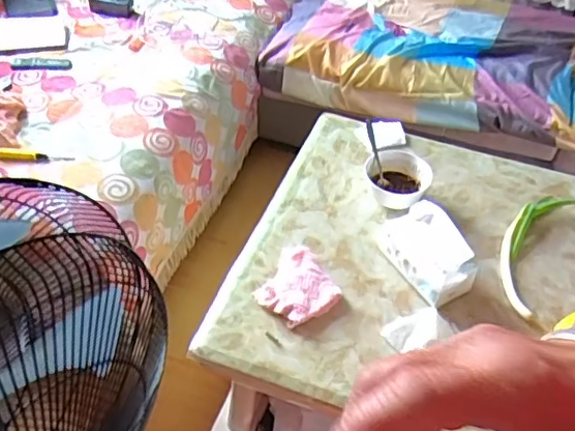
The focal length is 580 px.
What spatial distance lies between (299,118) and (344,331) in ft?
3.24

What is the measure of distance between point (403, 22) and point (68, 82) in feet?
3.40

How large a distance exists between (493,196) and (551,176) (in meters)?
0.15

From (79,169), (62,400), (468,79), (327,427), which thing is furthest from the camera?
(468,79)

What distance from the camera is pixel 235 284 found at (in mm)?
1009

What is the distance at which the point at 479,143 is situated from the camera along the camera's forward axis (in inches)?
63.73

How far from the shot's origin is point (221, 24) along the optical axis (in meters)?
1.75

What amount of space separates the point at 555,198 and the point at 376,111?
2.077 ft

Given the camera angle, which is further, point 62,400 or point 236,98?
point 236,98

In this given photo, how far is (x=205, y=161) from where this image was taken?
149.7 centimetres

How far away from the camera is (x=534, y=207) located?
43.65 inches

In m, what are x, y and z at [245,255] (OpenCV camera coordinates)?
(-0.077, 0.073, 1.073)

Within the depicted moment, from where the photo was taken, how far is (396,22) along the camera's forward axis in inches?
72.59

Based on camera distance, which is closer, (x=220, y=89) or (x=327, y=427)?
(x=327, y=427)

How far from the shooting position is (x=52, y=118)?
1.37m

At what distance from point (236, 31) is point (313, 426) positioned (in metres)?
1.16

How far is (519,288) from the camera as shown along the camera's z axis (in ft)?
3.34

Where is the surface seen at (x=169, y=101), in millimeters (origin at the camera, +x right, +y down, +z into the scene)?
(-291, -281, 1433)

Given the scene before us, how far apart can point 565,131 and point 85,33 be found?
1.33 m

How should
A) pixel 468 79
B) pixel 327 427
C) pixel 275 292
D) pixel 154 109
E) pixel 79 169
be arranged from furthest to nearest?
pixel 468 79 → pixel 154 109 → pixel 79 169 → pixel 327 427 → pixel 275 292

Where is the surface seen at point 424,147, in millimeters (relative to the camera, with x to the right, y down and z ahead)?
(301, -149, 1271)

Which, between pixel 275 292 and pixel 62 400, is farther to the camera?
pixel 275 292

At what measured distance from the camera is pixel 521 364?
0.21 metres
